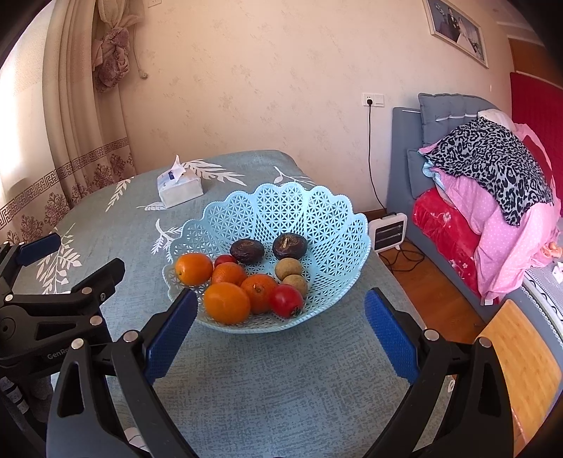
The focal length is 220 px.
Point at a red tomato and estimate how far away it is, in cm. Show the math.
Location: (286, 301)
Opposite edges: (276, 314), (295, 288)
Apparent size = sqrt((295 - 276)**2 + (314 - 288)**2) = 32 px
Physical size ~ 2.7 cm
Depth = focal length * physical size / apparent size = 220 * 2.7 / 32 = 18.6 cm
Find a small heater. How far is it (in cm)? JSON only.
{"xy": [386, 231], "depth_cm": 122.7}
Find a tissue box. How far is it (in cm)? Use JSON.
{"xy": [172, 193], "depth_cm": 41.1}
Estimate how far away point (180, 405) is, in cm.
12.1
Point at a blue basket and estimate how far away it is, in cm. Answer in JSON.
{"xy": [339, 248], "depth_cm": 23.3}
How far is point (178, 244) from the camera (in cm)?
23.9
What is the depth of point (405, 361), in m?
0.060
